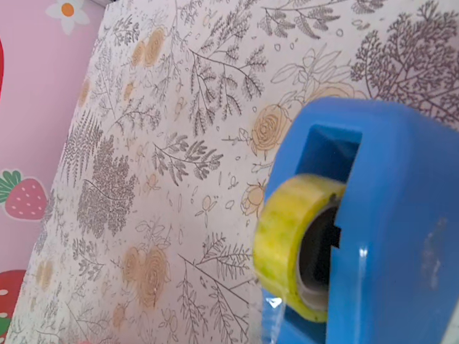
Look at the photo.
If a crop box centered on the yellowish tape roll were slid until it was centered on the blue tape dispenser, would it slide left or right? right
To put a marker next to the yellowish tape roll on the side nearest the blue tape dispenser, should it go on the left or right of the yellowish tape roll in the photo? right
